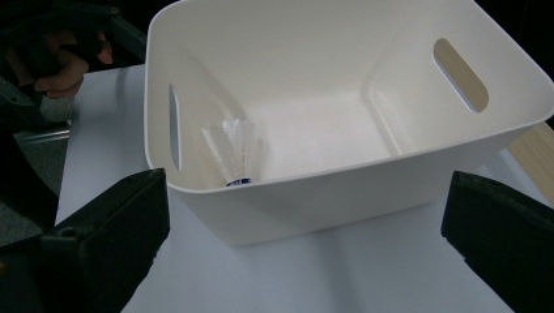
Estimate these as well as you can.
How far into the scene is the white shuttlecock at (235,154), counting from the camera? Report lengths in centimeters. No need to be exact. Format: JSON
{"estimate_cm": 29}
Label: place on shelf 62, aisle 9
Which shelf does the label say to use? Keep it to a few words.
Shelf 62
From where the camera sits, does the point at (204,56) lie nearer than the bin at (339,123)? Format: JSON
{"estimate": true}
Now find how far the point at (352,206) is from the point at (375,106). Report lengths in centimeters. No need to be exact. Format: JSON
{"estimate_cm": 18}
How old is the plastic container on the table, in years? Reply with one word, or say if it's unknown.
Unknown
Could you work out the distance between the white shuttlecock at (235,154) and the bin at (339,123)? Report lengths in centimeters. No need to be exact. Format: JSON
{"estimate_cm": 13}
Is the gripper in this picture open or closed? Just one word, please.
Open
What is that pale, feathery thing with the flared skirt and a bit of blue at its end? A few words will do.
A shuttlecock
